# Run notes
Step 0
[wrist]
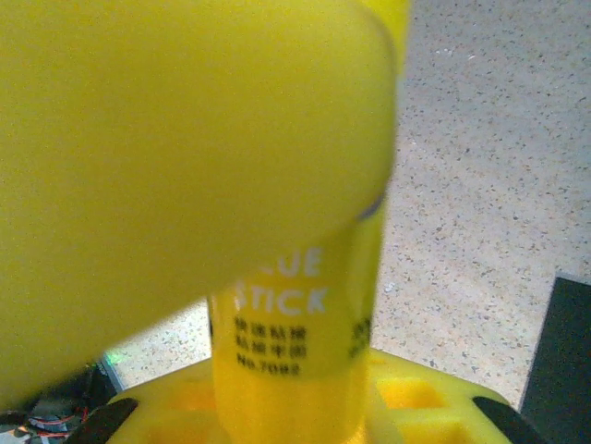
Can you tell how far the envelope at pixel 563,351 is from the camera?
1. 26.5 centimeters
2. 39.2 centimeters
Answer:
1.
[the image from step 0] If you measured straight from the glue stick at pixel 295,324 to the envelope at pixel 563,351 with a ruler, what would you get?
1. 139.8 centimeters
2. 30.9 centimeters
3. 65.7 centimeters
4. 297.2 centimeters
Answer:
2.
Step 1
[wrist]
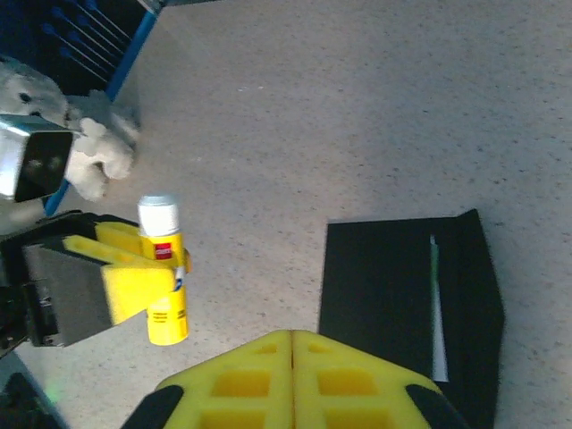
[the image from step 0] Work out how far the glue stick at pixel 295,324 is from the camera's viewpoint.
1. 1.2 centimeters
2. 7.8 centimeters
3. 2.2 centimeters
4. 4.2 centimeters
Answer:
4.
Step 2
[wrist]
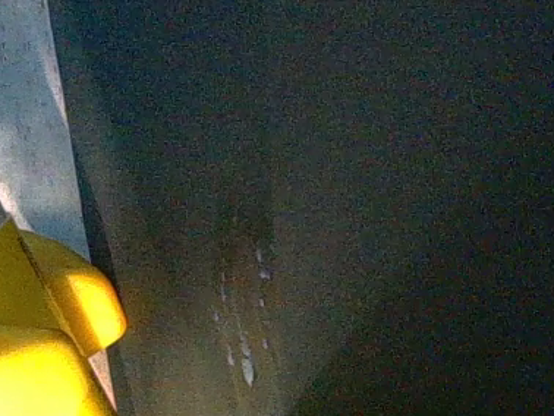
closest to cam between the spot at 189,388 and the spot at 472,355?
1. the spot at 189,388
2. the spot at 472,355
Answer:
2.
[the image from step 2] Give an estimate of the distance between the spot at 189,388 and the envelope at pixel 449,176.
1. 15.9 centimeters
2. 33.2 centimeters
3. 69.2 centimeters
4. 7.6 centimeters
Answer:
4.
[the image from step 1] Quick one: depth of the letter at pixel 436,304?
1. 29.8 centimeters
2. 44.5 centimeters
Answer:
1.
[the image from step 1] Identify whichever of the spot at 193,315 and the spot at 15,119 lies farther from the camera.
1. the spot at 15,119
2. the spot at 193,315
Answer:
2.
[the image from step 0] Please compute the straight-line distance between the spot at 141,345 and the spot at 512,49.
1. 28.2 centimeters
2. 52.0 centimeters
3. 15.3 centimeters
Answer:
2.
